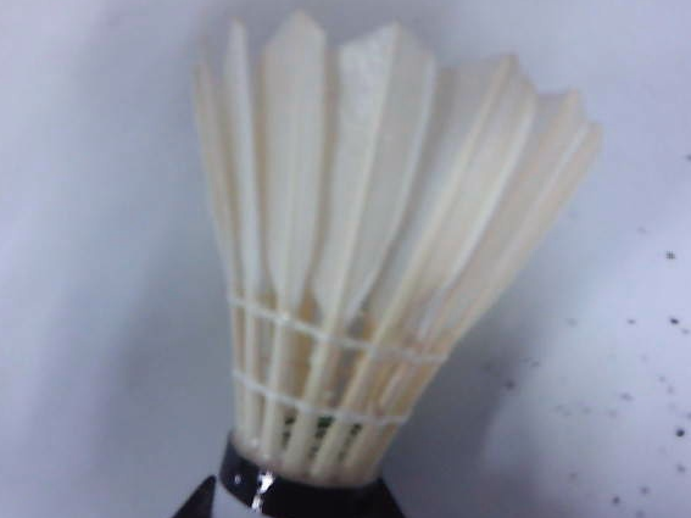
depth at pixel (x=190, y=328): 0.122 m.
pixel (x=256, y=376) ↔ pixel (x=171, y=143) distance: 0.075 m.
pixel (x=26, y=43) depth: 0.146 m.
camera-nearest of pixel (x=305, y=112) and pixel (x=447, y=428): Pixel (x=305, y=112).
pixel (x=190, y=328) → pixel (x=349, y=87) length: 0.072 m.
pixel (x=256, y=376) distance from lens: 0.079 m.
